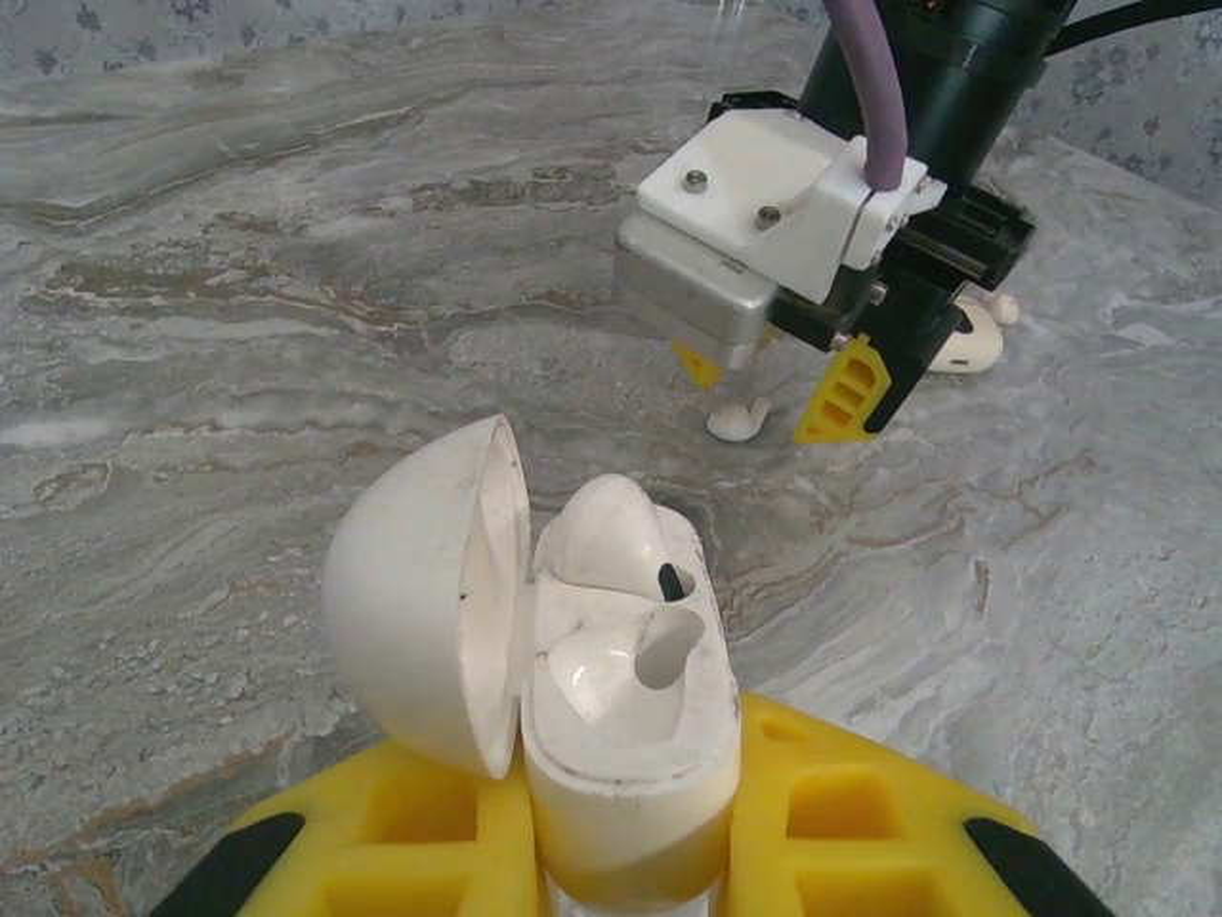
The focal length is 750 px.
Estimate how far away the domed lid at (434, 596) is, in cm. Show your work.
Actual size ≈ 1.7 cm
Endpoints: (323, 596), (522, 596)
Apparent size = 522 - 323 = 199 px
Distance from the camera = focal length * actual size / apparent size = 750 * 1.7 / 199 = 6.4 cm
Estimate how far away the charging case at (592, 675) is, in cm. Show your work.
Actual size ≈ 4.1 cm
Endpoints: (375, 482), (733, 802)
Apparent size = sqrt((733 - 375)^2 + (802 - 482)^2) = 480 px
Distance from the camera = focal length * actual size / apparent size = 750 * 4.1 / 480 = 6.4 cm
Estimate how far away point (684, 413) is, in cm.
30.2
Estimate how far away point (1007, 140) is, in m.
0.563
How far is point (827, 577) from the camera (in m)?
0.258
